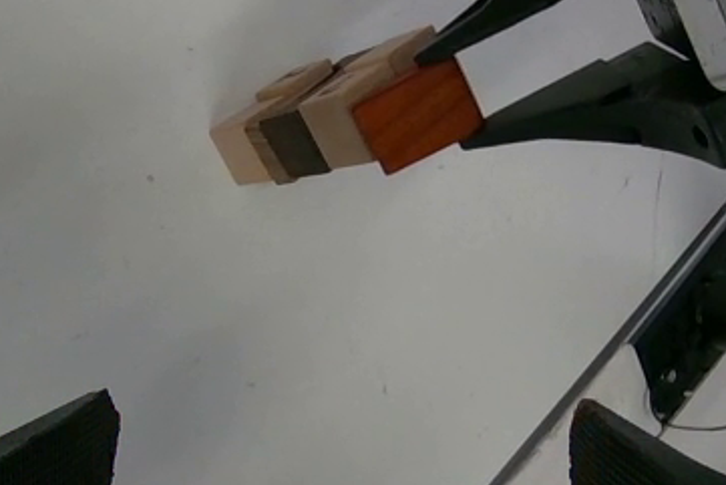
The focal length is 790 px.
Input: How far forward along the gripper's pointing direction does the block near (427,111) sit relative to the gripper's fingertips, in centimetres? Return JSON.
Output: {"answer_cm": 15.9}
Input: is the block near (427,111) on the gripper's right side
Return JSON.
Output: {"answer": true}
